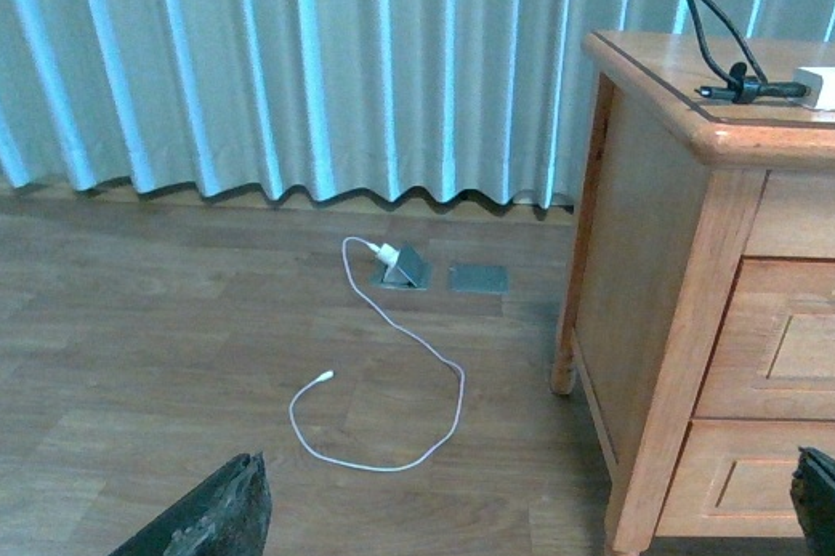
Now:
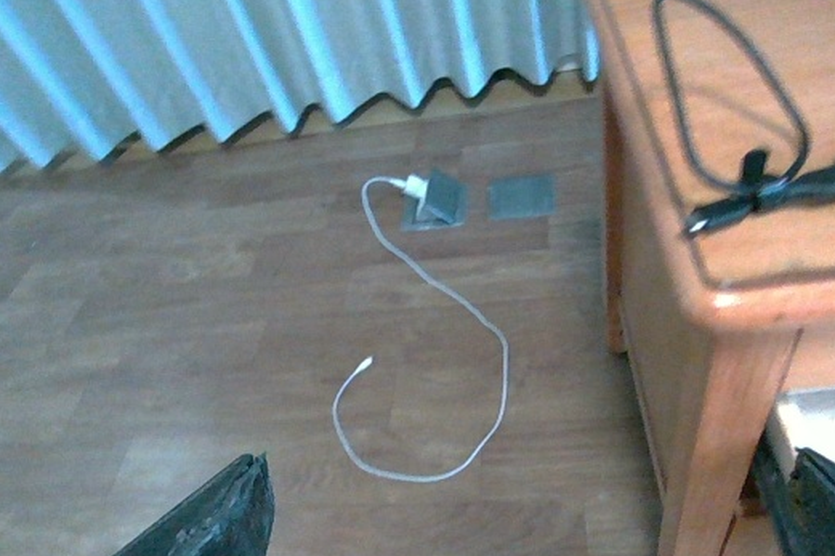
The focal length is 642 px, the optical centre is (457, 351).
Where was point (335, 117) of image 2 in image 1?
[318, 196]
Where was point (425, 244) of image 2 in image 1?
[390, 298]
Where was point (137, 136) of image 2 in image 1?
[122, 180]
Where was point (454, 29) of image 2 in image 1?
[438, 144]
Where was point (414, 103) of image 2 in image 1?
[391, 198]
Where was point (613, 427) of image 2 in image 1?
[555, 448]
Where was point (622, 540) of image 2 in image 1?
[562, 533]
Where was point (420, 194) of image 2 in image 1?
[392, 260]
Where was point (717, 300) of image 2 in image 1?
[718, 131]
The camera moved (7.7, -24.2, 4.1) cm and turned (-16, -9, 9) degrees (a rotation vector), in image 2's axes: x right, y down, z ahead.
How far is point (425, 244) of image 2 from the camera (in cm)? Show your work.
Same point in image 1: (390, 298)
Lens distortion: small
Without the rotation = (390, 298) rotated by (16, 9, -9) degrees = (468, 113)
Parallax in y = 113 - 244 = -131 px
Pixels from centre = 113 - 351 = -238 px
Depth = (focal length × move down - pixels from centre × move ahead) / parallax = (642 × (-24.2) - (-238) × 4.1) / (-131) = (-15536.4 - (-975.8)) / (-131) = -14560.6 / (-131) = 111.1 cm
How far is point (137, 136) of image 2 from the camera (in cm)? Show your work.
Same point in image 1: (122, 180)
Lens distortion: small
Without the rotation = (122, 180) rotated by (16, 9, -9) degrees = (177, 41)
Parallax in y = 41 - 136 = -95 px
Pixels from centre = 41 - 351 = -310 px
Depth = (focal length × move down - pixels from centre × move ahead) / parallax = (642 × (-24.2) - (-310) × 4.1) / (-95) = (-15536.4 - (-1271)) / (-95) = -14265.4 / (-95) = 150.2 cm
